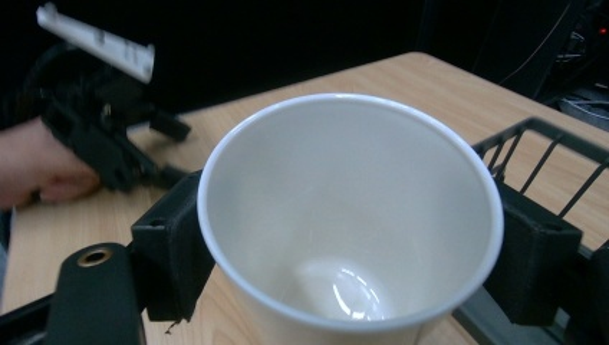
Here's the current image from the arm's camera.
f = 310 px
How far from the camera would you say the white paper cup @ (352, 216) is, in cm? Just the number. 12.5
Find the depth of point (556, 232). (Unit: cm) Just the number. 6.4
Say whether point (280, 141) sits closer to the lens than point (104, 135) does. Answer yes or no. yes
Please report the distance between the lens and point (480, 46). (Unit: cm) Just the number. 120.0
Give the depth of point (243, 92) relative to the camera. (Unit: cm) Just the number. 100.1
